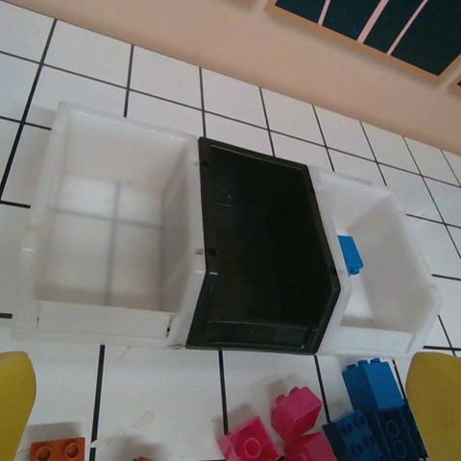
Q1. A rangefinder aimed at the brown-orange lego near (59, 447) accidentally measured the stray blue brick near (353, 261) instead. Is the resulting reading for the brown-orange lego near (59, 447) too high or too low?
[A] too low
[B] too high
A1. [B] too high

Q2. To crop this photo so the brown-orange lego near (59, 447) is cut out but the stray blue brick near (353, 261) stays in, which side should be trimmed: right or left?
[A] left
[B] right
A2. [A] left

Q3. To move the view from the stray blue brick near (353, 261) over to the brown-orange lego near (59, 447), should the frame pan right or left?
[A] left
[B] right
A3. [A] left

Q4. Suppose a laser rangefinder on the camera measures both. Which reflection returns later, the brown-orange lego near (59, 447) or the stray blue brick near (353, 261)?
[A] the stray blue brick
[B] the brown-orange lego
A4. [A] the stray blue brick

